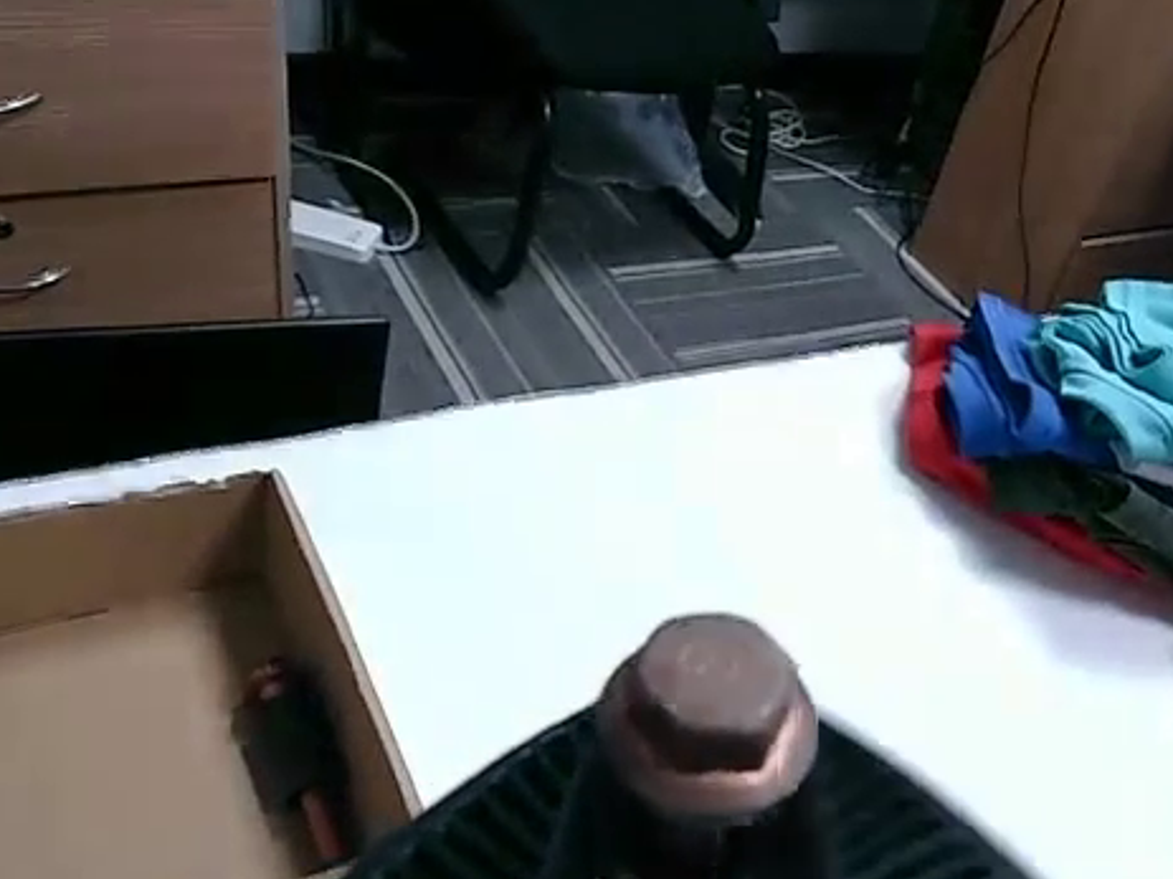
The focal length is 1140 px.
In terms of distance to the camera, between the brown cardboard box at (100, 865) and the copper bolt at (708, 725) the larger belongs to the brown cardboard box.
